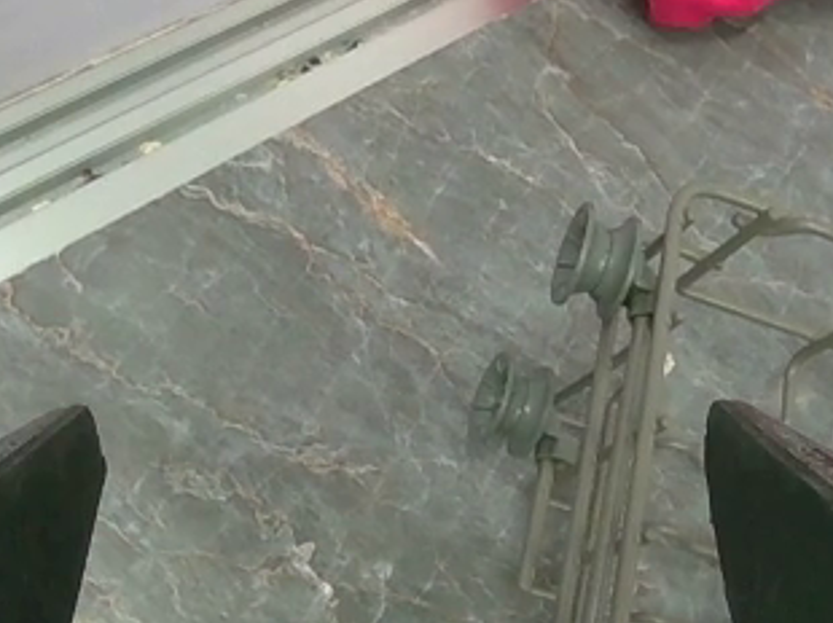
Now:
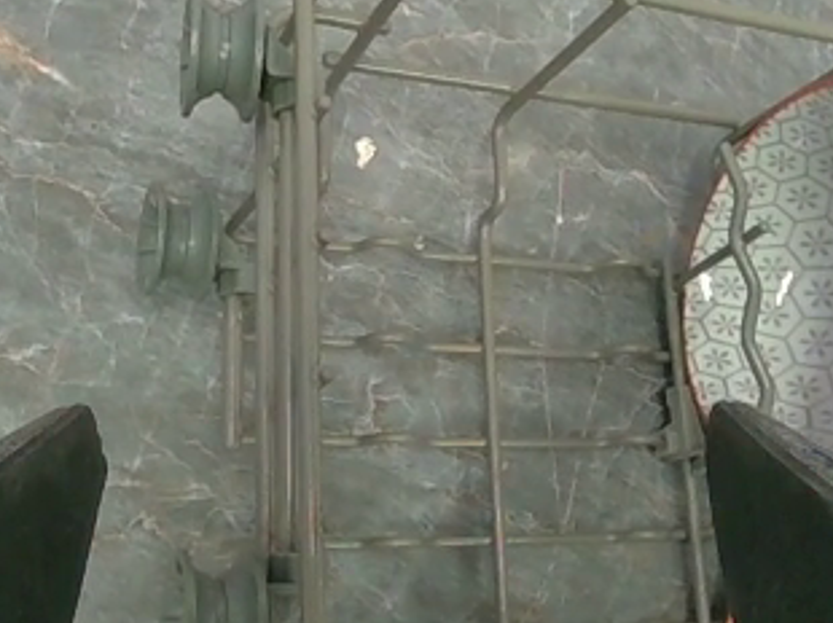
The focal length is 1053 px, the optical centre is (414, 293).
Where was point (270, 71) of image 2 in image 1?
[636, 283]
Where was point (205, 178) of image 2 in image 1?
[528, 358]
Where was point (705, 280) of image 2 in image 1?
out of view
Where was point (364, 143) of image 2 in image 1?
[665, 357]
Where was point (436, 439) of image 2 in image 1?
out of view
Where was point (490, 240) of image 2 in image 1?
hidden
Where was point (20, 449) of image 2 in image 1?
on the gripper
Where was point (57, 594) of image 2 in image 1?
on the gripper
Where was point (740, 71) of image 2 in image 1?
out of view
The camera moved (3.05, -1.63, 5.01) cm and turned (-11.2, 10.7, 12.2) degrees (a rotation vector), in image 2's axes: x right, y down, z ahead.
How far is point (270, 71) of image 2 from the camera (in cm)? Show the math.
Match in image 1: (636, 283)
Lens distortion: small
Corrected for the turn = (636, 283) rotated by (11.2, -10.7, -12.2) degrees = (411, 51)
Parallax in x = 411 − 270 = 141 px
Pixels from centre = 411 − 414 = -3 px
Depth = (focal length × move right − pixels from centre × move ahead) ÷ parallax = (1053 × 3.05 − (-3) × 5.01) ÷ 141 = (3211.65 − (-15.03)) ÷ 141 = 3226.68 ÷ 141 = 22.9 cm
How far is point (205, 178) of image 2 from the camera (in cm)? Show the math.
Match in image 1: (528, 358)
Lens distortion: small
Corrected for the turn = (528, 358) rotated by (11.2, -10.7, -12.2) degrees = (321, 148)
Parallax in x = 321 − 205 = 116 px
Pixels from centre = 321 − 414 = -93 px
Depth = (focal length × move right − pixels from centre × move ahead) ÷ parallax = (1053 × 3.05 − (-93) × 5.01) ÷ 116 = (3211.65 − (-465.93)) ÷ 116 = 3677.58 ÷ 116 = 31.7 cm
